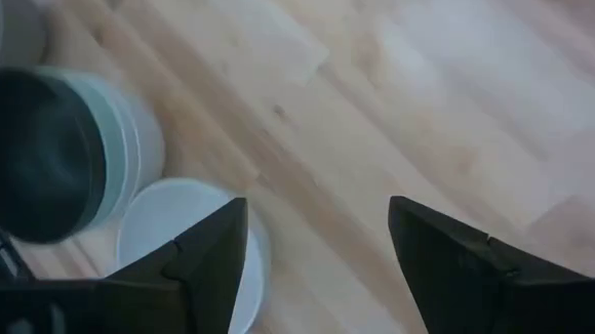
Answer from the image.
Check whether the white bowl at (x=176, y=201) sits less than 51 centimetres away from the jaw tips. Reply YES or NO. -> YES
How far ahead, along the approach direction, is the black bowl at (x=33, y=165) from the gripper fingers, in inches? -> 7.8 inches
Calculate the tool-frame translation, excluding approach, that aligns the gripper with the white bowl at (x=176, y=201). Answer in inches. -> 4.5 inches left and 3.8 inches down
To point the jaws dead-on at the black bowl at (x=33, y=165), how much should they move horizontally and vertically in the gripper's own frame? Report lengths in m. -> 0.255 metres left and 0.069 metres down
